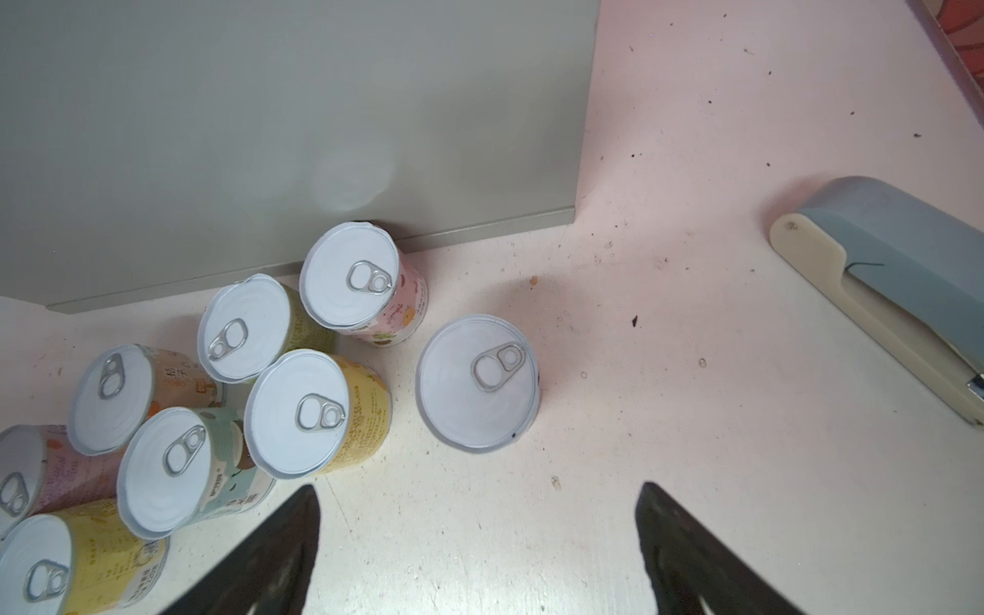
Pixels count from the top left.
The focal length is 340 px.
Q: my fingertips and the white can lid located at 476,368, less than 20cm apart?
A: yes
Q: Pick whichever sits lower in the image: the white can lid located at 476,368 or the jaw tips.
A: the jaw tips
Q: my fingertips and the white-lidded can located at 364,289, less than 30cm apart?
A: yes
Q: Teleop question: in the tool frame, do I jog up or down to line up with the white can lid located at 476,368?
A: down
